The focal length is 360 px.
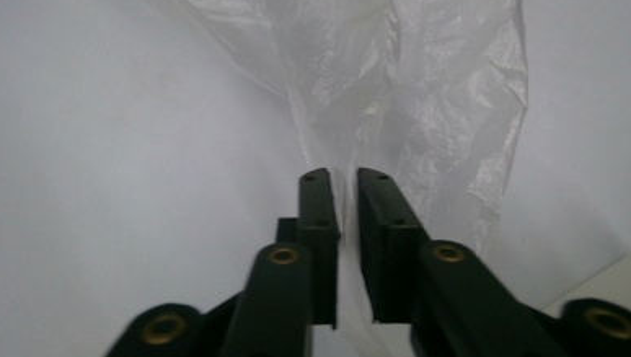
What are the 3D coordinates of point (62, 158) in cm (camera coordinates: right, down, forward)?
(-11.7, -0.9, 16.1)

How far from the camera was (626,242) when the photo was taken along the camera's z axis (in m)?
0.179

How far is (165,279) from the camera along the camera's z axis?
15.2cm

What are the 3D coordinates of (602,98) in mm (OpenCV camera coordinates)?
(163, -46, 201)

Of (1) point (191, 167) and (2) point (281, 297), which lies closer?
(2) point (281, 297)

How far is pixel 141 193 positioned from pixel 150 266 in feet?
0.110

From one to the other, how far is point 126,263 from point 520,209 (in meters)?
0.187

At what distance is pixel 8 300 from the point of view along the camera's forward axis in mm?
145

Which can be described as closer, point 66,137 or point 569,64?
point 66,137

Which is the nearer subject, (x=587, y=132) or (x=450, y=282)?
(x=450, y=282)

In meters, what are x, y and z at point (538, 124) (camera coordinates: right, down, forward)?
(0.121, -0.029, 0.192)

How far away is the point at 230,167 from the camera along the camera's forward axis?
168 mm

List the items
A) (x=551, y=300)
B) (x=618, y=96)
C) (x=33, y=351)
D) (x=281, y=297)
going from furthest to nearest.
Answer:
(x=618, y=96), (x=551, y=300), (x=33, y=351), (x=281, y=297)

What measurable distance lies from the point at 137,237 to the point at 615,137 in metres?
0.251

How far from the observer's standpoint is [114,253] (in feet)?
0.502

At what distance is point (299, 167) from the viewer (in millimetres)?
171

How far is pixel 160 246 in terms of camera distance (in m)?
0.155

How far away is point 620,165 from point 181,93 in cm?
23.3

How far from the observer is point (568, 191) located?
0.183 m

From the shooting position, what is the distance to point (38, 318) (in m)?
0.144

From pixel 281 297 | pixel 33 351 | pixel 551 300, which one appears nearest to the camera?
pixel 281 297

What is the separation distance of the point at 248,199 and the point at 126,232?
55 millimetres

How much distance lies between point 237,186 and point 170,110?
0.051m
